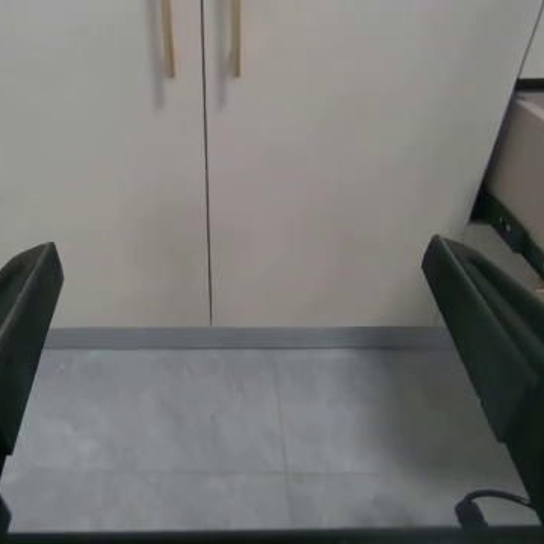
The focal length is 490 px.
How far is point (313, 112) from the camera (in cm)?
65.8
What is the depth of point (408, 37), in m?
0.595
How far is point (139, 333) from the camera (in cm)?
100.2
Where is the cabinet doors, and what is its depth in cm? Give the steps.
Position in the image: (361, 151)
Endpoints: (209, 163), (485, 163)
Size in the image = 485 - 209 = 276 px
Actual size ≈ 39.9 cm
Depth = focal length · actual size / size in the image = 490 · 39.9 / 276 = 70.8 cm
